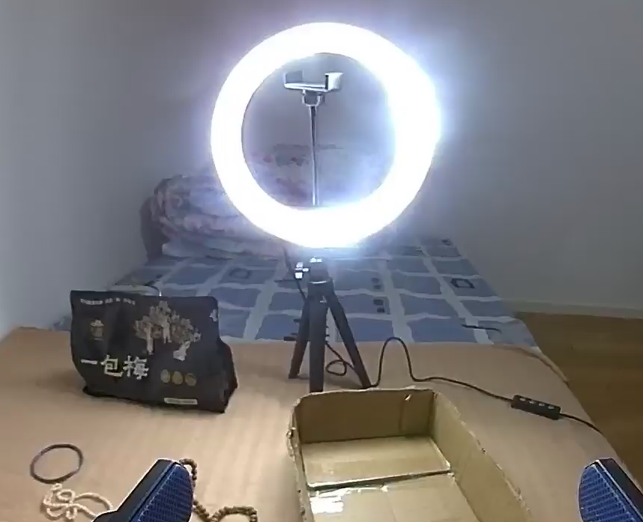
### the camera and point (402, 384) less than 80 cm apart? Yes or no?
Yes.

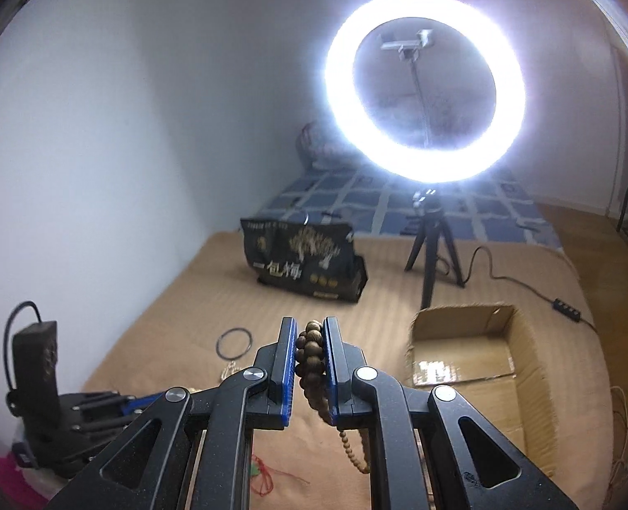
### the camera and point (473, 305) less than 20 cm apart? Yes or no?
No.

